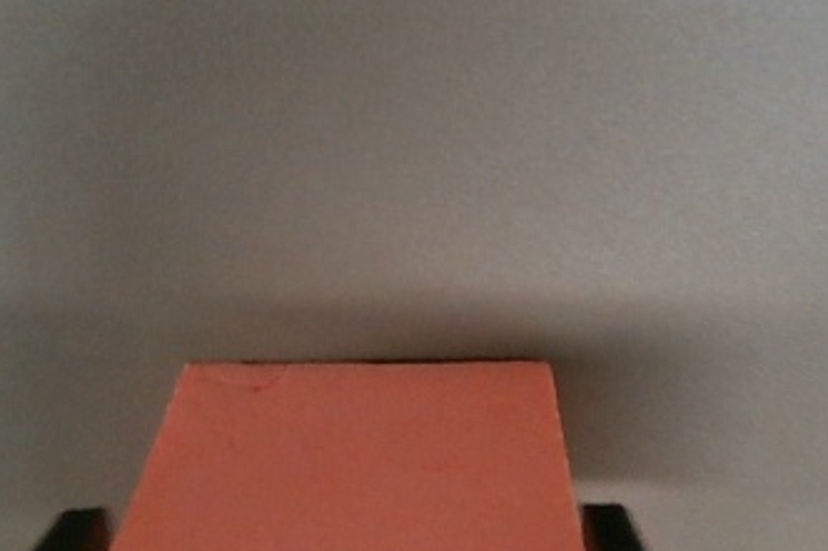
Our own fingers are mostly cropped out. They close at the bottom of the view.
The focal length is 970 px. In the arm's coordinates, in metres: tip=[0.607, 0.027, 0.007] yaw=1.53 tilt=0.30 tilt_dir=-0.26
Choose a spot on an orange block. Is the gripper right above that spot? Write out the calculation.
Orange block: at (342, 532)
Where the gripper would land: (356, 479)
Error right in the image ~ 0.003 m
Error up in the image ~ 0.024 m (as if seen from straight overhead; perspective puts the point's pixel below the landing spot)
Image right, in the arm's axes = (cos(yaw), sin(yaw)) = (cos(1.53), sin(1.53)) = (0.041, 0.999)
Image up, in the arm's axes = (-sin(yaw), cos(yaw)) = (-0.999, 0.041)
Move = error right * image right + error up * image up = 0.003 * (0.041, 0.999) + 0.024 * (-0.999, 0.041) = (-0.024, 0.004) m
Goal = tip + move = (0.607, 0.027) + (-0.024, 0.004) = (0.583, 0.031) m
Length of the move = sqrt((-0.024)**2 + 0.004**2) = 0.024 m
Lined up (within 0.02 m)? 0.024 >= 0.02, so no
